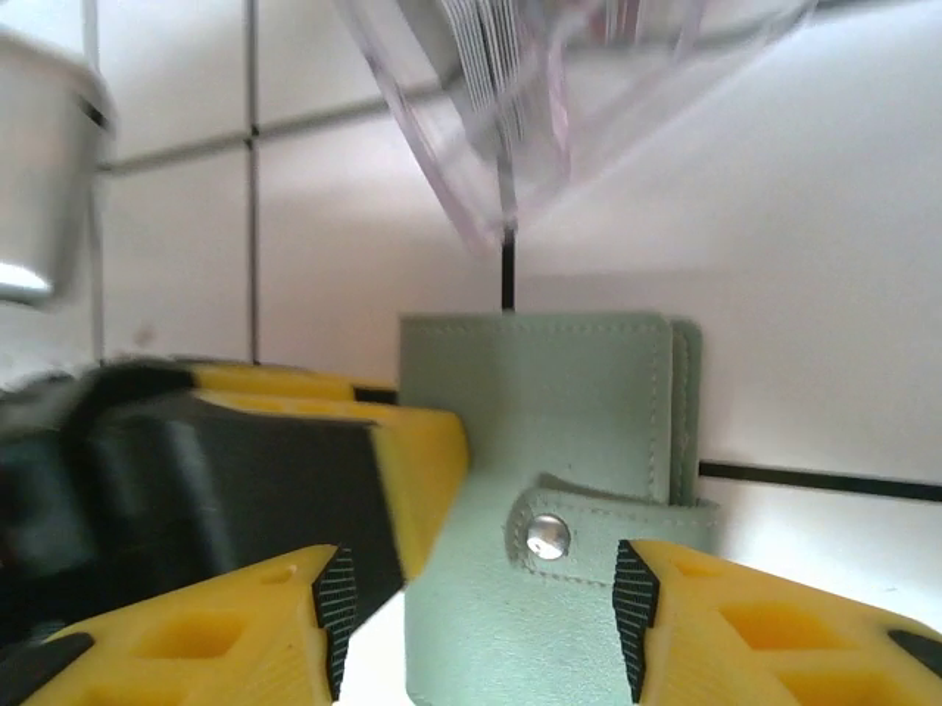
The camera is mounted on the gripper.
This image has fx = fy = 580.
**What distance along the pointing axis separates the jaws from the sage-green card holder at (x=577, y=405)? (in cm) Just the number.**
4.7

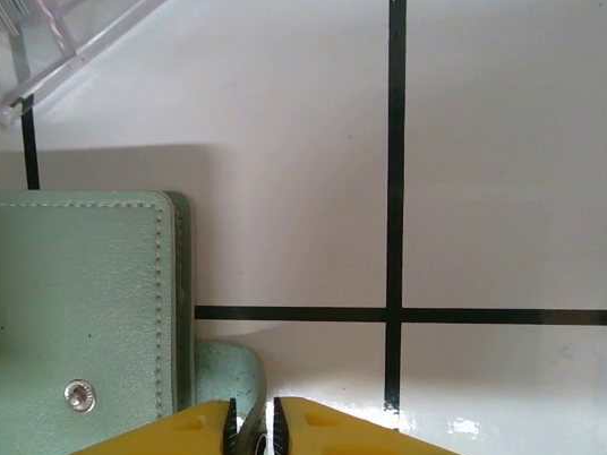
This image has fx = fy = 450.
**What distance along the pointing axis separates the jaws from the sage-green card holder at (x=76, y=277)? (in cm) Just the number.**
2.9

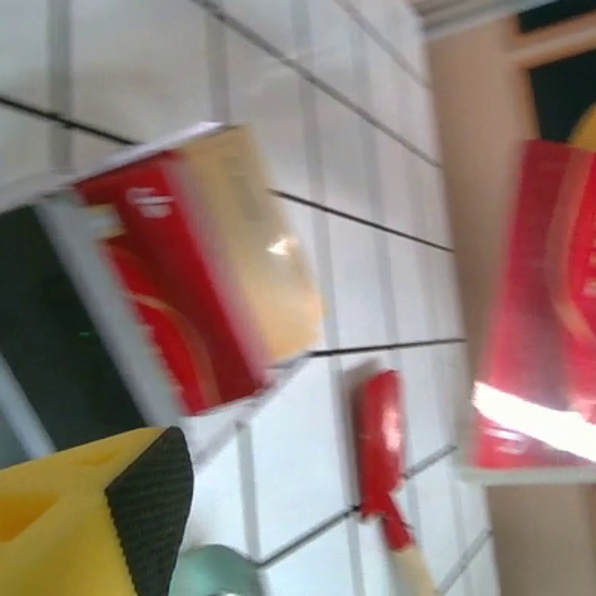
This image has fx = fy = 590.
**What distance along the pointing axis separates the jaws from the red VIP card at (x=568, y=364)? (in cm) Just the number.**
5.6

